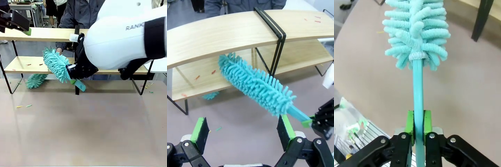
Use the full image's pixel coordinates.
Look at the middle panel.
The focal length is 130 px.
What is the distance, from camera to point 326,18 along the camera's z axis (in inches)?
18.75

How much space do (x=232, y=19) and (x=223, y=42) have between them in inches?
5.02

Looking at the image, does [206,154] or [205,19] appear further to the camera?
[206,154]

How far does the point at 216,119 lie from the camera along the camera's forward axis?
556mm

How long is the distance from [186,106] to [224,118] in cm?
21.1

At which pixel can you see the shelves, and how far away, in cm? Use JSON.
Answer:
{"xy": [215, 36], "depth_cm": 34.8}

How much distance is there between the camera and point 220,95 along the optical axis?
2.032 ft

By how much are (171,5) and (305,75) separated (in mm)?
3925

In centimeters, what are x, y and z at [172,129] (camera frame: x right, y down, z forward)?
(-37.9, 22.9, 50.7)

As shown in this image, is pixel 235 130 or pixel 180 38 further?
pixel 235 130

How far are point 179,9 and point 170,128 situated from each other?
3137 mm

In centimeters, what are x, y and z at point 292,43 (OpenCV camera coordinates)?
(22.3, -21.0, 61.9)

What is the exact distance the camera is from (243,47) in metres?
0.33

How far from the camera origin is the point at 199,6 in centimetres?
213.8

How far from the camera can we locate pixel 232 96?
61.9cm

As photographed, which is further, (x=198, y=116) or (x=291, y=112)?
(x=198, y=116)

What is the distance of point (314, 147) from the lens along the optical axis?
85 millimetres

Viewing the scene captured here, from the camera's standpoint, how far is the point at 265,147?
19.80 inches
